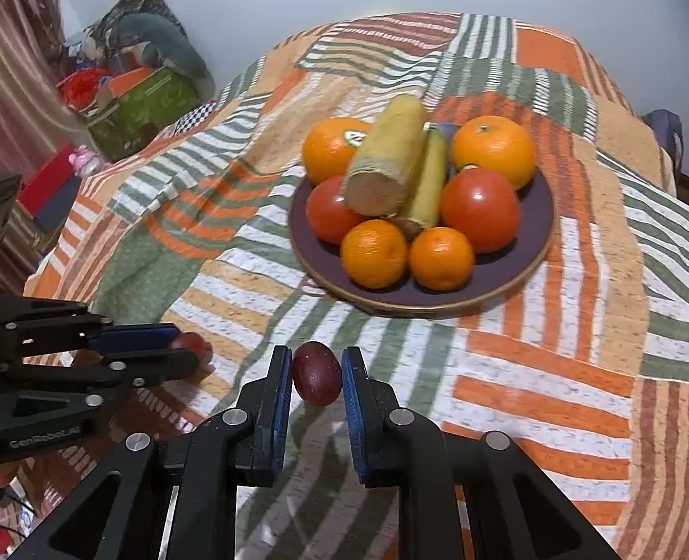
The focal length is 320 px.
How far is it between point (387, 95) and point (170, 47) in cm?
137.2

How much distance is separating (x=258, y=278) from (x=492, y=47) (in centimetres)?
47.8

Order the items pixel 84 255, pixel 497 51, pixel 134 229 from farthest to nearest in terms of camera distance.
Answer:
pixel 497 51
pixel 84 255
pixel 134 229

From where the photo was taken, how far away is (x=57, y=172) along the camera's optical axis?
0.62 metres

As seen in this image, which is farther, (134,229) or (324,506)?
(134,229)

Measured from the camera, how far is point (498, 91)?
0.27 m

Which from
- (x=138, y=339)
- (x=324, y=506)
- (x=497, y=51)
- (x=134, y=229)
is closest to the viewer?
(x=324, y=506)

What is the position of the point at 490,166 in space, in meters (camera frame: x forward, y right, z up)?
(0.177, 0.094, 0.071)

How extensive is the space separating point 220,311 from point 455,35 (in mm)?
524

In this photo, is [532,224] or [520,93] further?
[520,93]

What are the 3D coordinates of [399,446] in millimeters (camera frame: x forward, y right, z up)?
(72, 15, -42)

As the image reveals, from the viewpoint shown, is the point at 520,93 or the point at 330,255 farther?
the point at 520,93

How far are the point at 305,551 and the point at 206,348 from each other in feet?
0.41

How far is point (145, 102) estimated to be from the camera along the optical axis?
1.05m

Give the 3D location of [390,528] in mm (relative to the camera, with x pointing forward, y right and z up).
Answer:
(101, 22, -103)

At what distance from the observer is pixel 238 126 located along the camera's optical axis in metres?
0.38

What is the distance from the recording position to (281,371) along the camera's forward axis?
0.10 meters

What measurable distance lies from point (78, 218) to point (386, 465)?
419 millimetres

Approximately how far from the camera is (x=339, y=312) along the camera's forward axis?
0.18 m

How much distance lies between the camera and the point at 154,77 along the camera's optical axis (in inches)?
41.25

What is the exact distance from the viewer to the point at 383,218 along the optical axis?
0.567 ft

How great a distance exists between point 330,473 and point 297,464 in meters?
0.02

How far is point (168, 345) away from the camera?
16.1 centimetres
